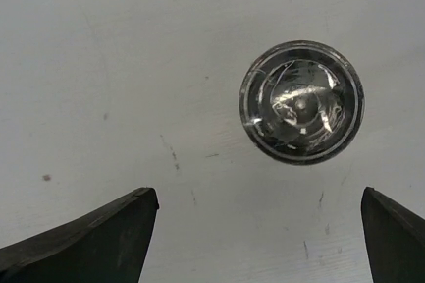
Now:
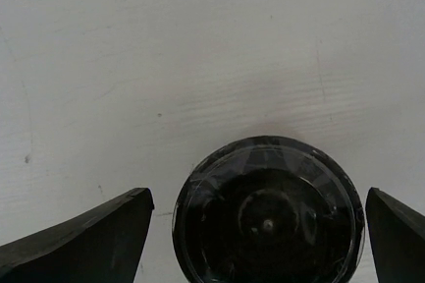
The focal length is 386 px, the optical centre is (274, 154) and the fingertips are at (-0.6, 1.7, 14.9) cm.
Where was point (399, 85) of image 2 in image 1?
[393, 46]
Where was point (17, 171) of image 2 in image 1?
[97, 127]
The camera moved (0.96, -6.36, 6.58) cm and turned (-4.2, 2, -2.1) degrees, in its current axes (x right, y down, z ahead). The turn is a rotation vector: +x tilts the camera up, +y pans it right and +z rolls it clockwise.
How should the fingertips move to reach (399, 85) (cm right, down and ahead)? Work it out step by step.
In image 1: (393, 46)
Lens distortion: small
Without the rotation = (393, 46) rotated by (4.2, -2, 2.1) degrees = (385, 20)
Parallax in y = 20 - 85 = -65 px
Pixels from centre = 20 - 154 = -134 px
Depth = (focal length × move down - pixels from centre × move ahead) / parallax = (386 × (-6.36) - (-134) × 6.58) / (-65) = (-2454.96 - (-881.72)) / (-65) = -1573.24 / (-65) = 24.2 cm
Right of the camera = (x - centre x) × depth / focal length = (399 - 274) × 24.2 / 386 = 7.8 cm
Down from the camera = (y - centre y) × depth / focal length = (85 - 154) × 24.2 / 386 = -4.3 cm
Offset = (right, down, depth) - fingertips = (7.8, -4.3, 24.2) - (-0.6, 1.7, 14.9) = (8.4, -6.0, 9.3) cm
Is that point where the fingertips would close? no
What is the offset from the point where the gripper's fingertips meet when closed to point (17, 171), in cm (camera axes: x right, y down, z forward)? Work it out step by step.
In image 1: (97, 127)
Lens distortion: small
Without the rotation = (97, 127) rotated by (4.2, -2, 2.1) degrees = (80, 91)
Parallax in y = 91 - 171 = -80 px
Pixels from centre = 91 - 154 = -63 px
Depth = (focal length × move down - pixels from centre × move ahead) / parallax = (386 × (-6.36) - (-63) × 6.58) / (-80) = (-2454.96 - (-414.54)) / (-80) = -2040.42 / (-80) = 25.5 cm
Right of the camera ≈ -17.2 cm
Down from the camera ≈ 1.1 cm
Offset = (right, down, depth) - fingertips = (-17.2, 1.1, 25.5) - (-0.6, 1.7, 14.9) = (-16.6, -0.6, 10.6) cm
Is that point where the fingertips would close? no
